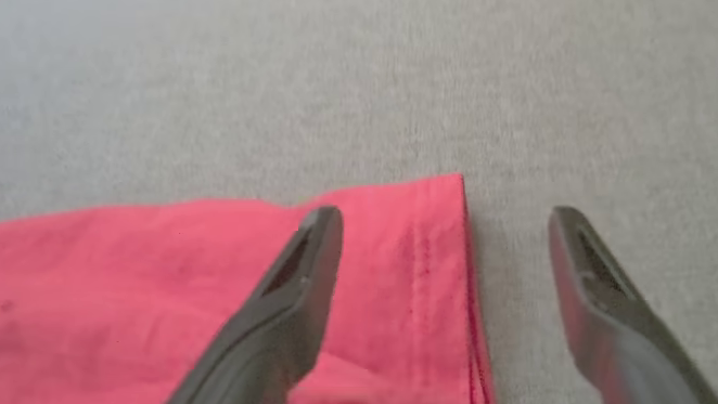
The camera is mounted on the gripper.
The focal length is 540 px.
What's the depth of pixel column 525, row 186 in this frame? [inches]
approx. 7.9 inches
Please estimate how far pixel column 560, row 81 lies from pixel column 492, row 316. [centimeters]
approx. 11.3 centimeters
